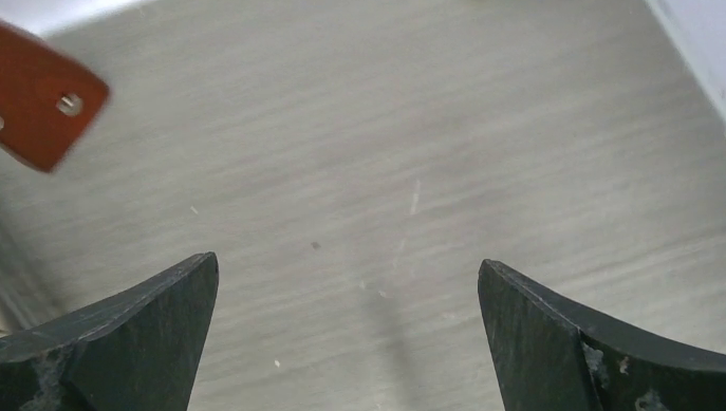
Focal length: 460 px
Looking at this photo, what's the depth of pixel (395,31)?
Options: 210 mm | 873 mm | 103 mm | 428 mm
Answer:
428 mm
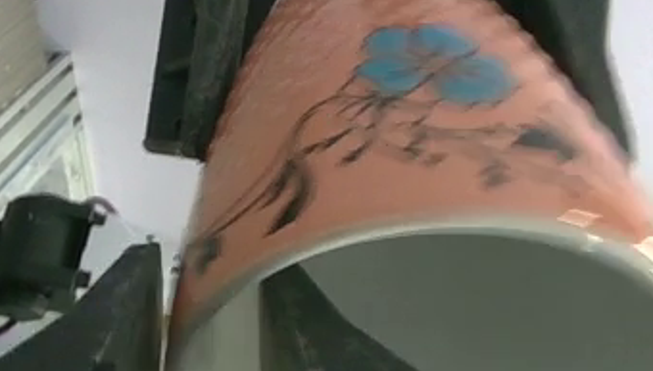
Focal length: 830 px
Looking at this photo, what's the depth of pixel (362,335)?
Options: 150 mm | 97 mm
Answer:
97 mm
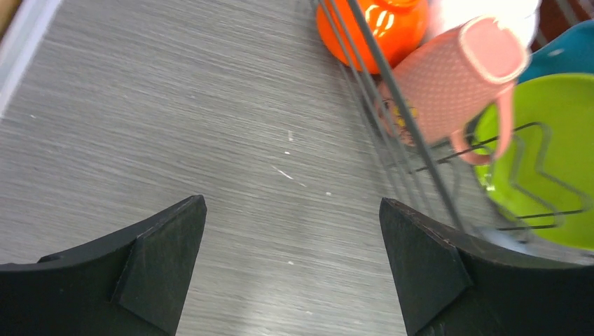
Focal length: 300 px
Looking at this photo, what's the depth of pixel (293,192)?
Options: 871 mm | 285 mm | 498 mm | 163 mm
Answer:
285 mm
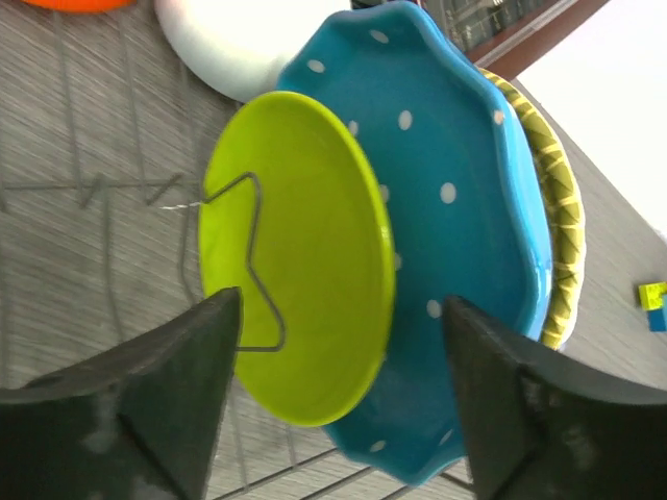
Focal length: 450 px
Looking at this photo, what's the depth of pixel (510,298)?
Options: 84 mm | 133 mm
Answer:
133 mm
